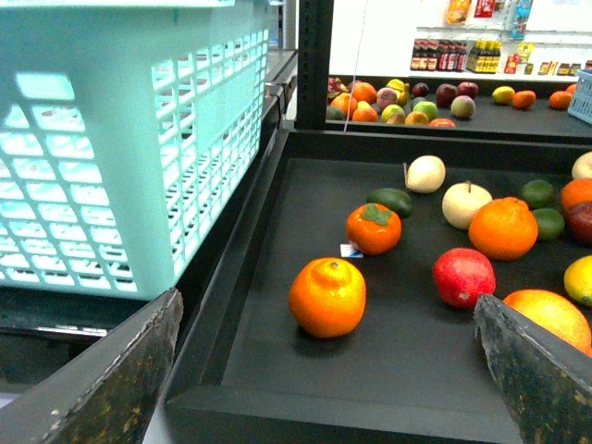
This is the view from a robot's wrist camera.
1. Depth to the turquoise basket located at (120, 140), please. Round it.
20 centimetres
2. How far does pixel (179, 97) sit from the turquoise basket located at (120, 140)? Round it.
7 centimetres
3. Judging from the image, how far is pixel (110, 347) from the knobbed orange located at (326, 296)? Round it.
36 centimetres
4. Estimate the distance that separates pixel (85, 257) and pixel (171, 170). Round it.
8 centimetres
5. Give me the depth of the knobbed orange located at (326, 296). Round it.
42 centimetres
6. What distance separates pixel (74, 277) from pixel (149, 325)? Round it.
22 centimetres
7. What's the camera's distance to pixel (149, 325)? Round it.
8 centimetres
